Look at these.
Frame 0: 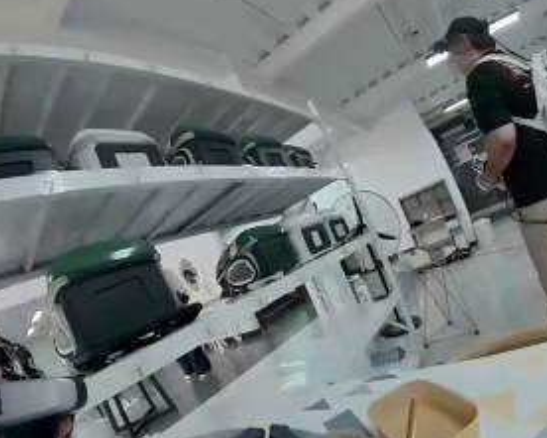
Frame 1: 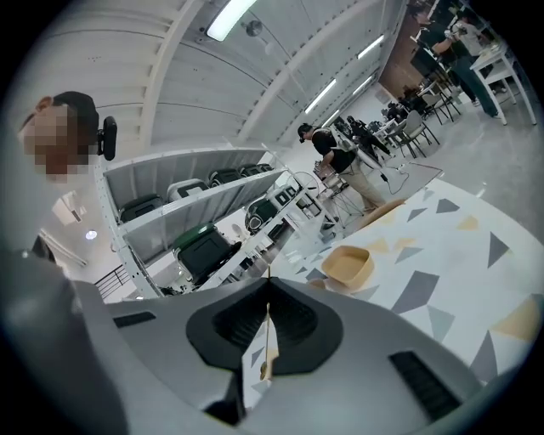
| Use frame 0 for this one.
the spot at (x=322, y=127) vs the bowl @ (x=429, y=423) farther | The spot at (x=322, y=127) |
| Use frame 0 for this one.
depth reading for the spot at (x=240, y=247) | 1.21 meters |
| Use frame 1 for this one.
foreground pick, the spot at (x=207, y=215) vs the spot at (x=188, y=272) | The spot at (x=188, y=272) |
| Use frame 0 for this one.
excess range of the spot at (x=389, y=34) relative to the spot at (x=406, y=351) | 1.34 meters |
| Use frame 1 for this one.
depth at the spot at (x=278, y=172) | 1.65 meters |
